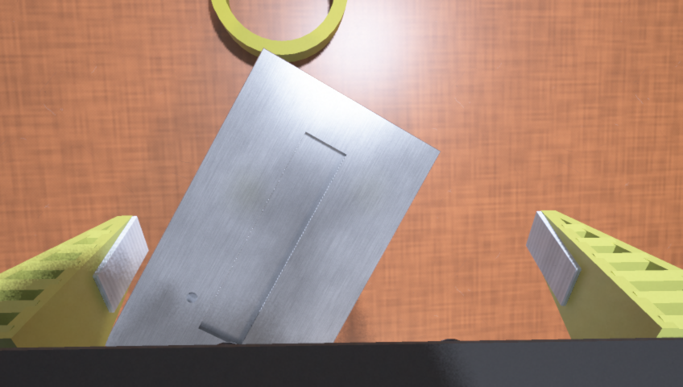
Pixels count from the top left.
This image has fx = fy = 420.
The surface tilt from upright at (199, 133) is 90°.
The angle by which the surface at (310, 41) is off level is 1°.
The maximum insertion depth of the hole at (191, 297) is 0.9cm.
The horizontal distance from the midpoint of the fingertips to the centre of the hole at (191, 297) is 10.5cm.
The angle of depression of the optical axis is 82°.
